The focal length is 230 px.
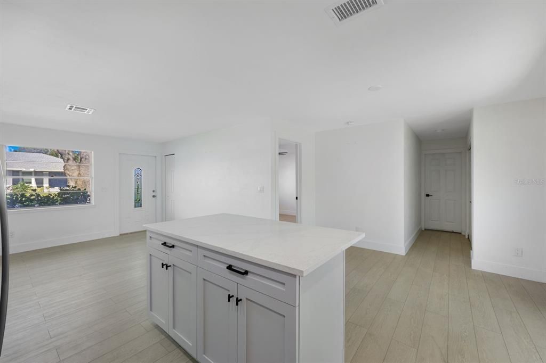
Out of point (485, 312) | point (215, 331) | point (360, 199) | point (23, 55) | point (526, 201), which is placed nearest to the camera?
point (215, 331)

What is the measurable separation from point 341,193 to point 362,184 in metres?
0.48

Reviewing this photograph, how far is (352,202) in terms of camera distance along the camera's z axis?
4676mm

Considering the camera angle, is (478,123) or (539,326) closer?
(539,326)

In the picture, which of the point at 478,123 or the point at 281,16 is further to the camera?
the point at 478,123

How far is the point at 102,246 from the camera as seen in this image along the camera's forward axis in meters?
4.73

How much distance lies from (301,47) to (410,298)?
112 inches

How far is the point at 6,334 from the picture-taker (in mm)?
2033

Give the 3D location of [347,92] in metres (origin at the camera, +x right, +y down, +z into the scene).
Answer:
(0.92, -1.10, 2.86)

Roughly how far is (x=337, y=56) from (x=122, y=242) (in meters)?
5.35

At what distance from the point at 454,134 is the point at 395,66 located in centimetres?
433

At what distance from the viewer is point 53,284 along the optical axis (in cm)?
300

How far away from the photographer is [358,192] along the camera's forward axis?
460cm

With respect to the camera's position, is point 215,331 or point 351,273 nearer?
point 215,331

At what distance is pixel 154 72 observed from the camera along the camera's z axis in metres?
2.32

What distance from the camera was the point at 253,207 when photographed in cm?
434

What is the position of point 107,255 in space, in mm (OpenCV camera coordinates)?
(-2924, 1313, 4109)

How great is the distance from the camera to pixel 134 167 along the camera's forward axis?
240 inches

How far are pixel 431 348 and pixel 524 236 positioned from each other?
257 cm

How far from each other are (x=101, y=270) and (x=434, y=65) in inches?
192

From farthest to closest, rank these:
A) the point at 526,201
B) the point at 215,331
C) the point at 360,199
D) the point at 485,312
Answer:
the point at 360,199 → the point at 526,201 → the point at 485,312 → the point at 215,331

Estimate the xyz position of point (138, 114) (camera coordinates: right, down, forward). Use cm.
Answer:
(-219, -109, 378)

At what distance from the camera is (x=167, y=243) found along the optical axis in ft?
6.26
